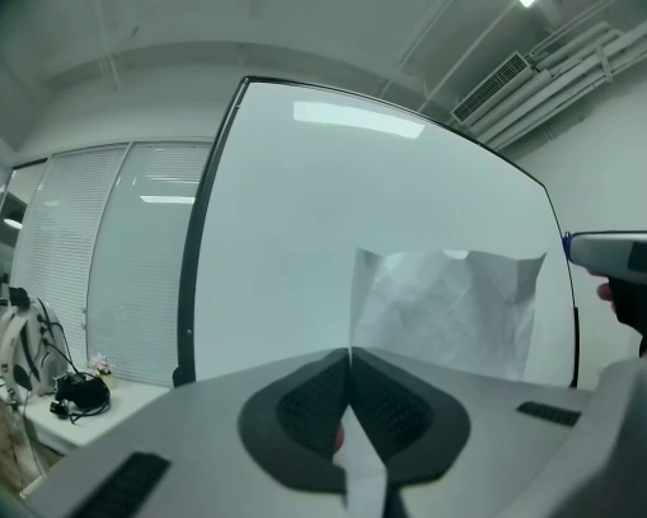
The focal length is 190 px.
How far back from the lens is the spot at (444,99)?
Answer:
141.4 centimeters
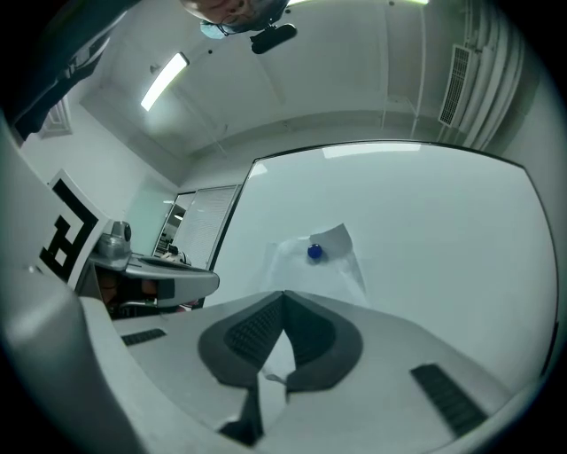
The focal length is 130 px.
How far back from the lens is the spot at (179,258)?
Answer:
108.4 centimeters
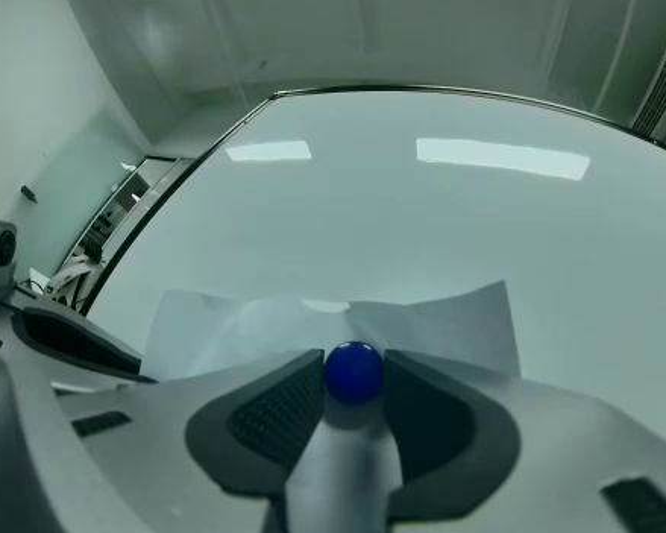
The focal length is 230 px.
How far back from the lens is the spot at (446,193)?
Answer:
15.1 centimeters
